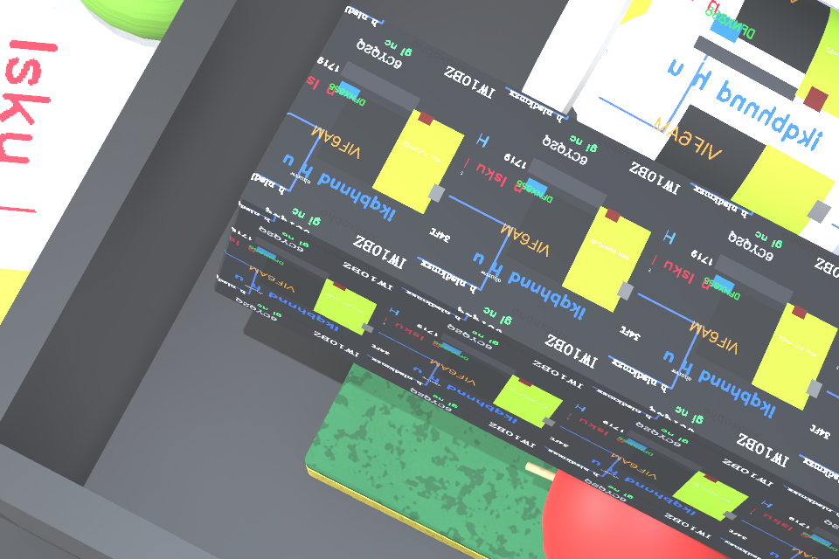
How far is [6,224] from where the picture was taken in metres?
0.842

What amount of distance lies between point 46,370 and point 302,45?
0.178 meters

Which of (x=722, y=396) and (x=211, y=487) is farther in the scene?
(x=211, y=487)

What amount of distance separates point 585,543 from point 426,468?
108mm

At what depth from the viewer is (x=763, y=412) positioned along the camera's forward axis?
629 mm

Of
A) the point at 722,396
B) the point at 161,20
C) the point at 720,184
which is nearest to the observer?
the point at 722,396

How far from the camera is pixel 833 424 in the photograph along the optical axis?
631mm

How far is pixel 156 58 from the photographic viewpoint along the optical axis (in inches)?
26.64

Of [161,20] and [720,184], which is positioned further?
[161,20]

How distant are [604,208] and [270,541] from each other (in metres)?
0.228

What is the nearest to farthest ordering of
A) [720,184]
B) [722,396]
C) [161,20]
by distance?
1. [722,396]
2. [720,184]
3. [161,20]

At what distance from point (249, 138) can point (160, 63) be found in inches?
4.91

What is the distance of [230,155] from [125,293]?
0.239 feet

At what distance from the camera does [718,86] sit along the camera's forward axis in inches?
29.02

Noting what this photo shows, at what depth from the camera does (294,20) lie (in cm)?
77.5

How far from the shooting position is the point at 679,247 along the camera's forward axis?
641 mm

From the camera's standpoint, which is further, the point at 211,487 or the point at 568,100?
the point at 211,487

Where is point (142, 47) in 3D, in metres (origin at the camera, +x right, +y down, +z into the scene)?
(-0.097, -0.081, 0.856)

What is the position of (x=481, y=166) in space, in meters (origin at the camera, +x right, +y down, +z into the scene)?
(0.016, -0.030, 0.639)

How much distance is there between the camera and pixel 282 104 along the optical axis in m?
0.827

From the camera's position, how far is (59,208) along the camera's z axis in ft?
2.768

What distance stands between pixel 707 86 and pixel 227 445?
0.208 metres

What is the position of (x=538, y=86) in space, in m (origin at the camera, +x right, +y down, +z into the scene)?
(0.037, -0.059, 0.754)
